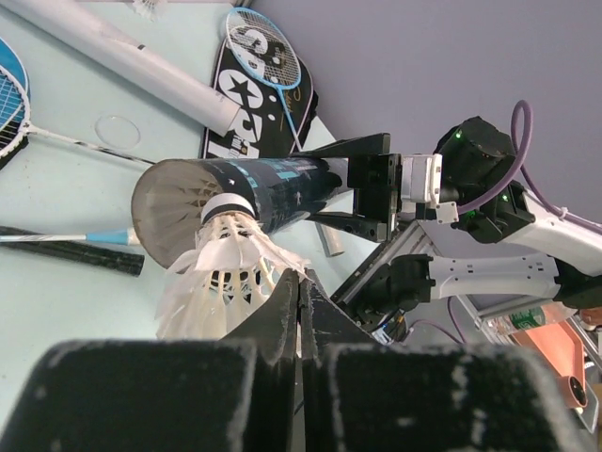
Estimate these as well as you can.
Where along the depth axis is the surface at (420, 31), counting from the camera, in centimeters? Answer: 77 centimeters
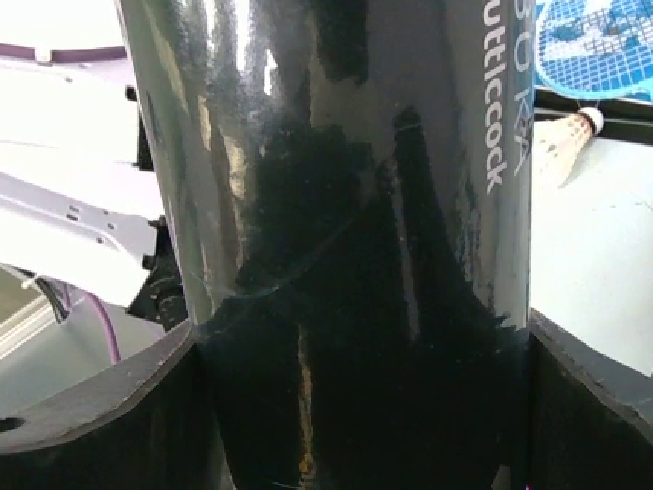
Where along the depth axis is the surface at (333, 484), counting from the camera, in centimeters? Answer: 10 centimeters
